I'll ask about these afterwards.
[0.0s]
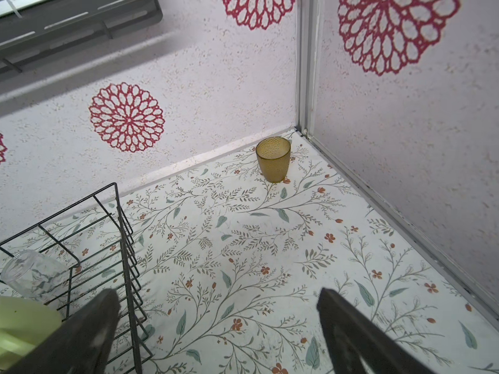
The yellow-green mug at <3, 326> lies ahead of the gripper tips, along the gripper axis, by 4 inches.
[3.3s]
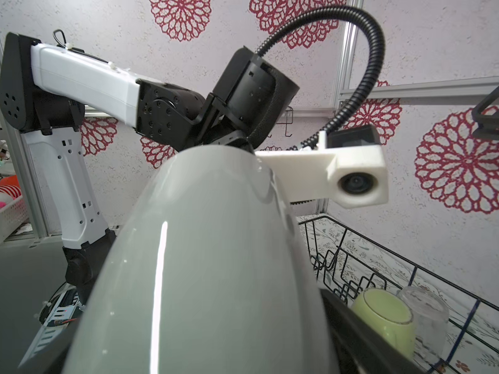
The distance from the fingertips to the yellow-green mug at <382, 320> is 12 inches.
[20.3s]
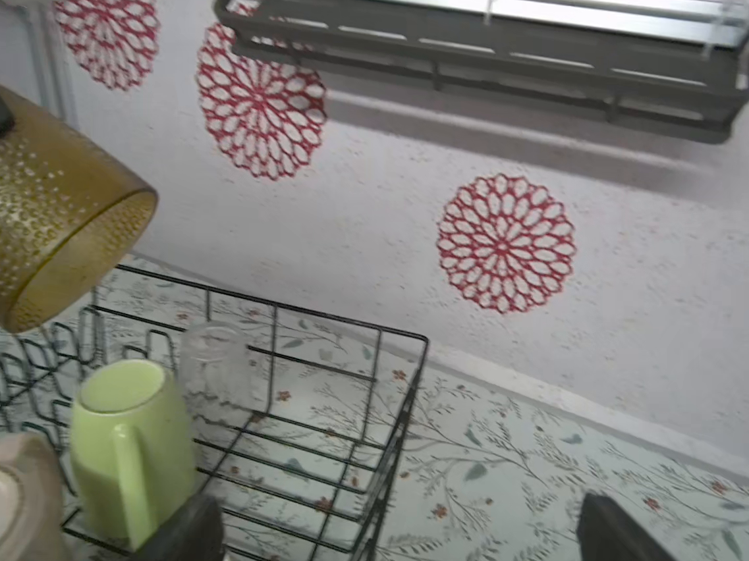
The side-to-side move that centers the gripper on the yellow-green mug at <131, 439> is 7 inches to the left.
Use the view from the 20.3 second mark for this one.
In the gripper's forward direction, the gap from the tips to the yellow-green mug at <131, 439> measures 6 inches.
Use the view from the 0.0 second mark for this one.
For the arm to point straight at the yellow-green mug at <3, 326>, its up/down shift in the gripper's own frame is 8 inches down.
